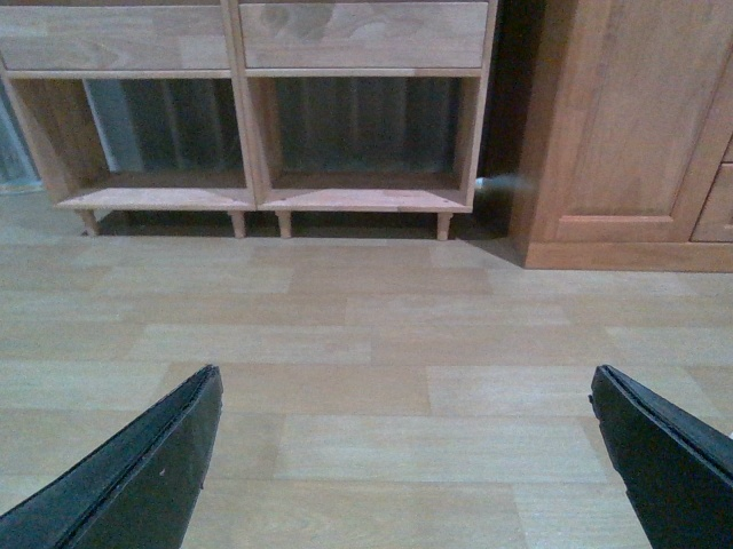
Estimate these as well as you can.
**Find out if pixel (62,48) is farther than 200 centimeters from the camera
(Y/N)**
N

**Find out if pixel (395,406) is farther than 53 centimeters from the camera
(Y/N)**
Y

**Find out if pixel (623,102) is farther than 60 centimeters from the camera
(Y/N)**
Y

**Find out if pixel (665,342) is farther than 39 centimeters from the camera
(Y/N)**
Y

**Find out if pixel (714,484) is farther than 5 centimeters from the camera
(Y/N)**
Y

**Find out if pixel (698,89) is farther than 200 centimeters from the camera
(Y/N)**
N

